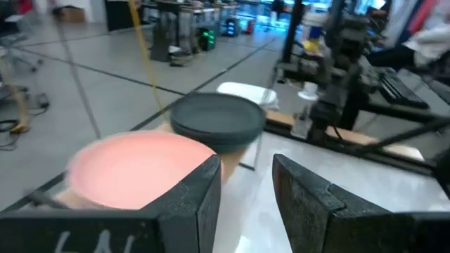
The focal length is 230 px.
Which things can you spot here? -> A pink plate, a dark round dish, black gripper fingers, a keyboard, a small white bottle and some black equipment.
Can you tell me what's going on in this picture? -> A black two-fingered gripper is open above a white surface, near a pink plate and a dark round dish, in a cluttered workshop or lab.
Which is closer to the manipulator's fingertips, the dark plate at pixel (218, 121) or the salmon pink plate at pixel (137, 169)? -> the salmon pink plate
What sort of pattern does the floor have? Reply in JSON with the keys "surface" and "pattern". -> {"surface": "floor", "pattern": "large pale tiles separated by dark lines"}
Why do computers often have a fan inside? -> A fan moves air over the hot parts to keep them from overheating.
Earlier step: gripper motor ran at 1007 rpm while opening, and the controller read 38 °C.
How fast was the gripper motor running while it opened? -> 1007 rpm
